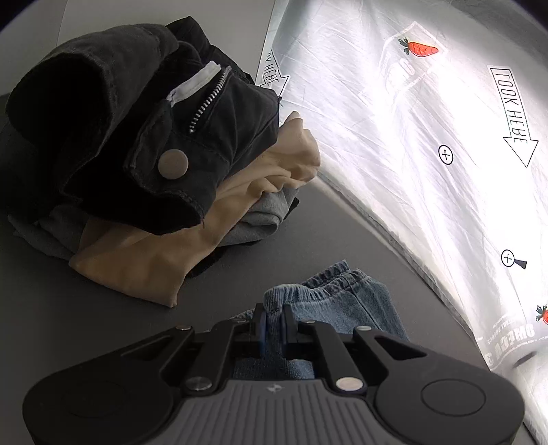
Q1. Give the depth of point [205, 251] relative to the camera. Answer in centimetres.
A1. Maybe 23.8 centimetres.

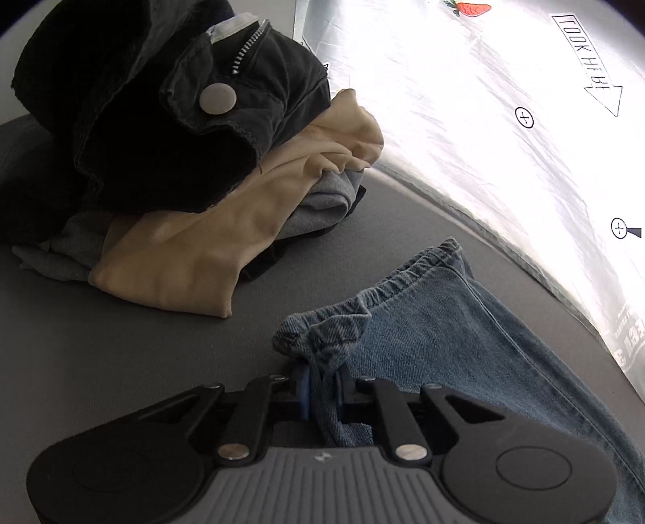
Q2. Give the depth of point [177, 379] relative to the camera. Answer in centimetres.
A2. Maybe 16.7 centimetres.

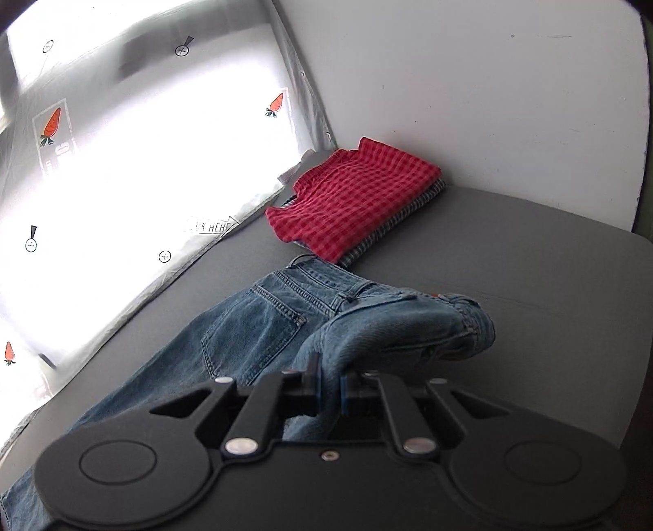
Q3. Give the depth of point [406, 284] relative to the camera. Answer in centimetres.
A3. Maybe 40.1 centimetres.

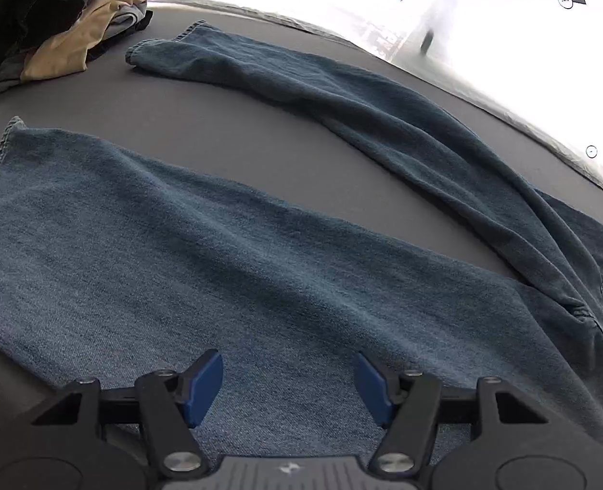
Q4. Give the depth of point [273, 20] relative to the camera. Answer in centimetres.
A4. Maybe 63.2 centimetres.

